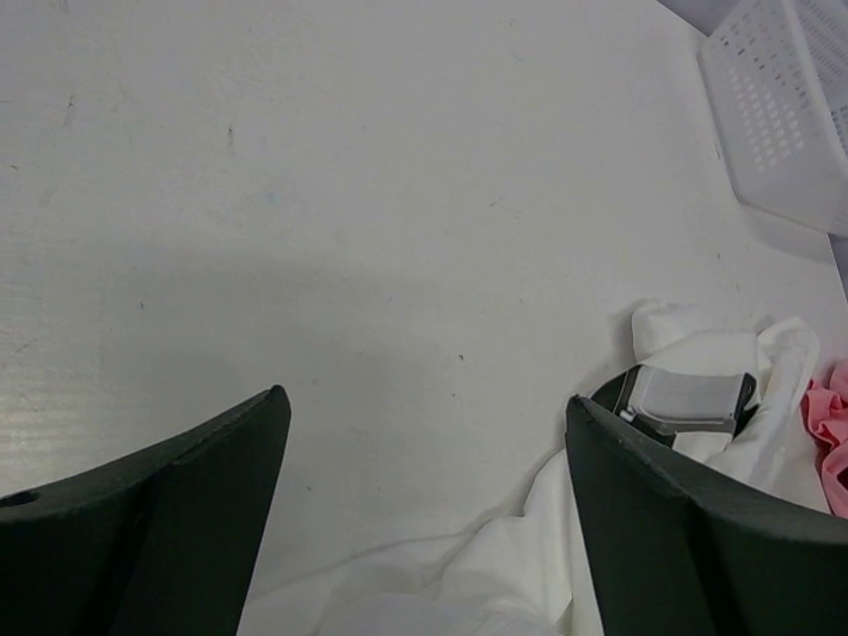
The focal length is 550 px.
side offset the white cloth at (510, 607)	Right: 3.7 cm.
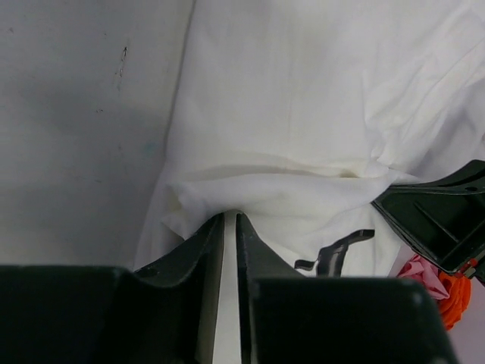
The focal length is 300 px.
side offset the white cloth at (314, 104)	Right: 4.5 cm.
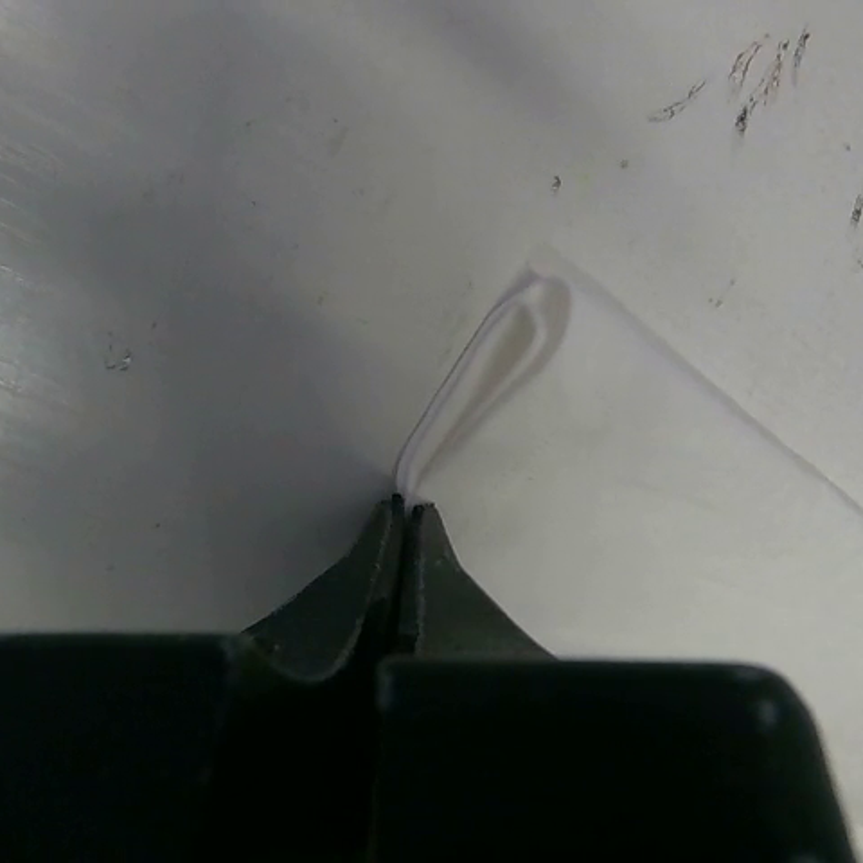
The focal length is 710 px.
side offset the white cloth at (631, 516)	Right: 5.5 cm.
